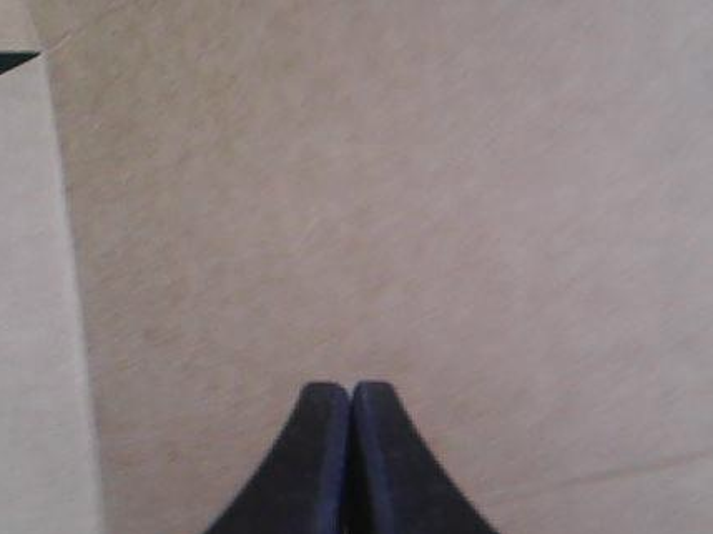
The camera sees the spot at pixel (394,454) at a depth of 97 millimetres.
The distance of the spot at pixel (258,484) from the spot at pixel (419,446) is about 21 millimetres.
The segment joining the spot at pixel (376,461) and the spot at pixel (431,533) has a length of 15 millimetres.
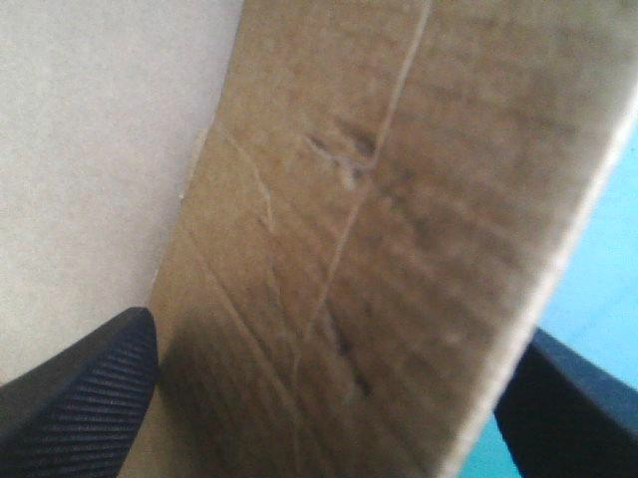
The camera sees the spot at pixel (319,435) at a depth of 77 millimetres.
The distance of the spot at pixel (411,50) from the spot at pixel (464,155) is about 21 millimetres.
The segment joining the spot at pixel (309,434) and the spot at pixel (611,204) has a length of 130 millimetres.
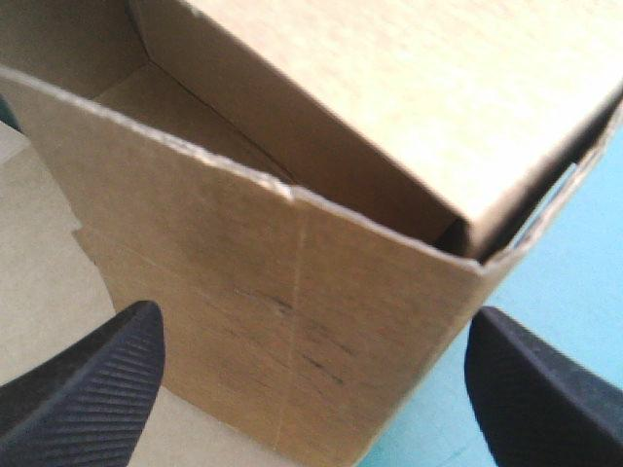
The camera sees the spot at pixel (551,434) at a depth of 84 millimetres.
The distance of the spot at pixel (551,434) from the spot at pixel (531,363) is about 12 millimetres.
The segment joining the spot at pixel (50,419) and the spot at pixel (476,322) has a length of 90 millimetres.
